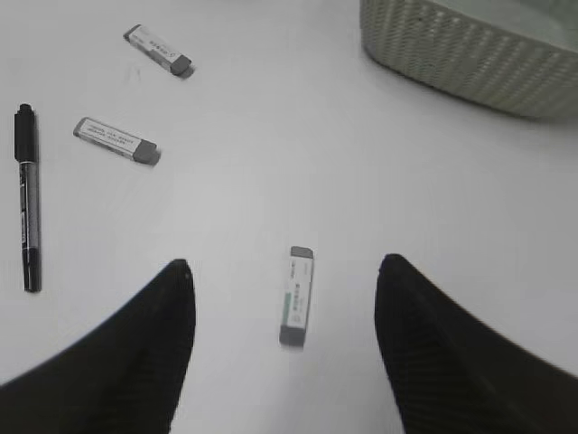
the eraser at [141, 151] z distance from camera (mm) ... 313
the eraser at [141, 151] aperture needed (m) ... 0.015
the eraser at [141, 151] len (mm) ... 62
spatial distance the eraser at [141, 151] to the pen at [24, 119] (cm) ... 8.4
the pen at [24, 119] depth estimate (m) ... 0.313
